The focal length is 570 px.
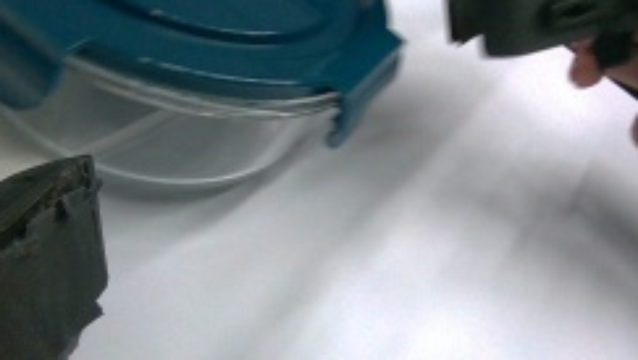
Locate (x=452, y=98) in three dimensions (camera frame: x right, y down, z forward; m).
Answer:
(0.084, -0.051, 0.355)

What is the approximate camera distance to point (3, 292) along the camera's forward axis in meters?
0.064

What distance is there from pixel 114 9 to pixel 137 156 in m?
0.057

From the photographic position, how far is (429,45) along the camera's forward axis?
0.388 metres

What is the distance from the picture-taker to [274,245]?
0.728ft

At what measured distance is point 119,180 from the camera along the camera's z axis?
0.690 feet

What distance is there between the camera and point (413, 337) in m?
0.220

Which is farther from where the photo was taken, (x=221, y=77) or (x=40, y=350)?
(x=221, y=77)

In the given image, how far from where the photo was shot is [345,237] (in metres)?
0.240

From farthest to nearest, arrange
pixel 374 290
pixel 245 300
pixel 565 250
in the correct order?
pixel 565 250 > pixel 374 290 > pixel 245 300

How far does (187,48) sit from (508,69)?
308 mm

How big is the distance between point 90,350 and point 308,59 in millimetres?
112

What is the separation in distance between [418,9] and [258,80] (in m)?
0.284

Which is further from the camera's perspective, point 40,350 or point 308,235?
point 308,235

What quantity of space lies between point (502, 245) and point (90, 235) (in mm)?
233

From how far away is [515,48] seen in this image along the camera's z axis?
7.25 inches

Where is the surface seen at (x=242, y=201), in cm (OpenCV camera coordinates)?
(-3.0, 0.8, 23.0)

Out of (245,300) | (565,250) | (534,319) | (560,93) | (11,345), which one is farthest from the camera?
(560,93)

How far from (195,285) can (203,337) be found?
1.9 centimetres

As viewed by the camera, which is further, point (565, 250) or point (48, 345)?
point (565, 250)

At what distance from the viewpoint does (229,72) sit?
0.545ft

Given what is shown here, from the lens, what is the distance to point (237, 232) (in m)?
0.219

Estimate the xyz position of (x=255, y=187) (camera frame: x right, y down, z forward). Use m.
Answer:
(-0.026, 0.003, 0.238)
